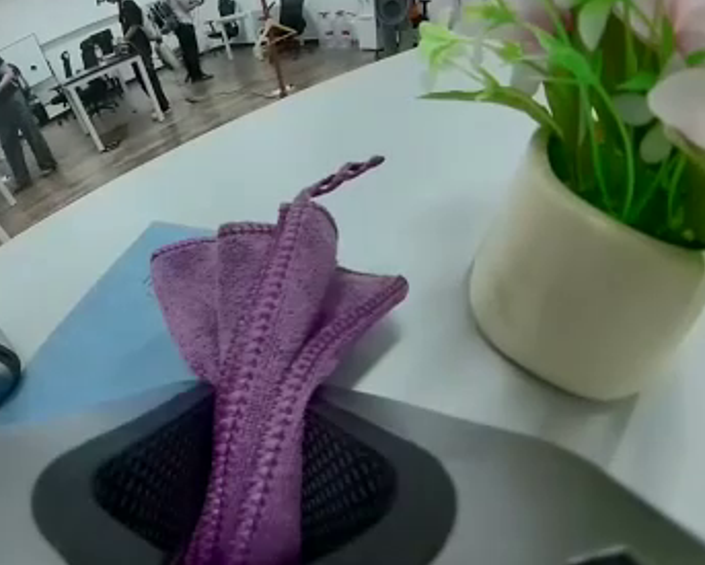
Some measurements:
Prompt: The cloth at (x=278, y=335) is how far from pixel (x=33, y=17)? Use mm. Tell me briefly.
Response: Straight-line distance, pixel (x=33, y=17) to the cloth at (x=278, y=335): 6371 millimetres.

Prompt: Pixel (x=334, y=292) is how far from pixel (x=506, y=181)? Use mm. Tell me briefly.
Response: Straight-line distance, pixel (x=506, y=181) to pixel (x=334, y=292): 202 millimetres.

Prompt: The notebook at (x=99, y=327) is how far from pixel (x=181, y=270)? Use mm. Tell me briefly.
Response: Straight-line distance, pixel (x=181, y=270) to the notebook at (x=99, y=327): 96 millimetres.

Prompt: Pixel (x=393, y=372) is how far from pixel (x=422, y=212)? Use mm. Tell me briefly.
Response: Straight-line distance, pixel (x=422, y=212) to pixel (x=393, y=372): 116 millimetres.

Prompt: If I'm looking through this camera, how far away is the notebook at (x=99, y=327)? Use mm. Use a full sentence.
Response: Seen from the camera, the notebook at (x=99, y=327) lies at a depth of 141 millimetres.

